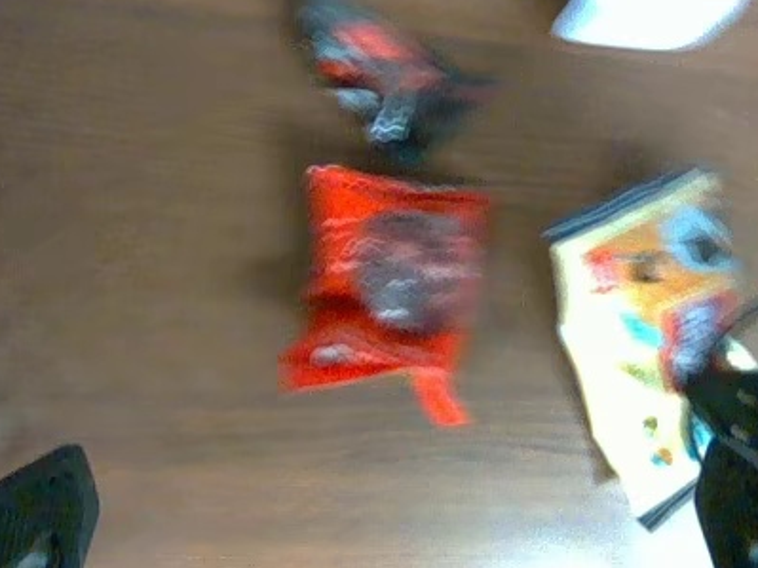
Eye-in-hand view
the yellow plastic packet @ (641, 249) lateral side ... right
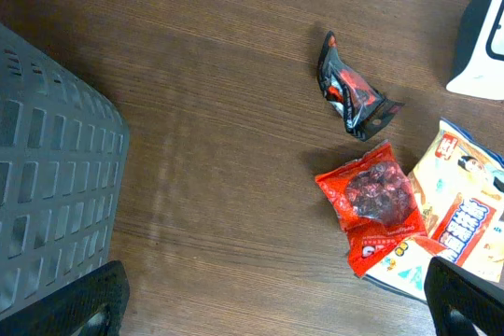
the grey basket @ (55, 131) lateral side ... left
